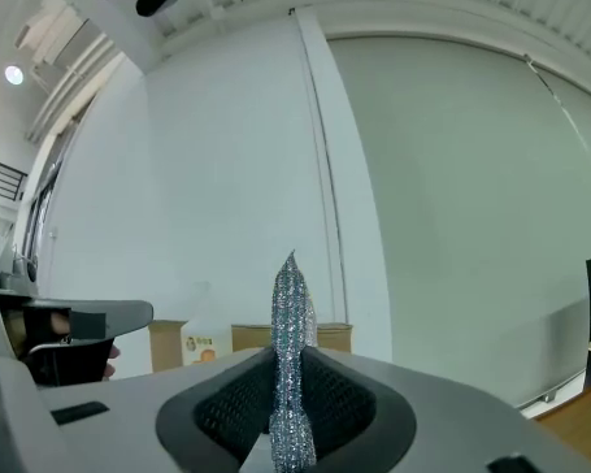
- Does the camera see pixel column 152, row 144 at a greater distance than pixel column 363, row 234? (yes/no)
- Yes.
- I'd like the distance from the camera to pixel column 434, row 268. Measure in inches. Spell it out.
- Twenty-two inches.
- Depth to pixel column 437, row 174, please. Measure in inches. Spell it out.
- Twenty-five inches.
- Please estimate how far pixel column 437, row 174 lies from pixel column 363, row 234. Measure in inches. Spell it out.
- Nineteen inches.
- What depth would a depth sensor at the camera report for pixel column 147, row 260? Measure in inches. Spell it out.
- Twenty-three inches.
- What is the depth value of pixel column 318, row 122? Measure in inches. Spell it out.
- Twenty-two inches.
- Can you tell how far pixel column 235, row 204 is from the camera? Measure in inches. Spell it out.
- Twenty-two inches.
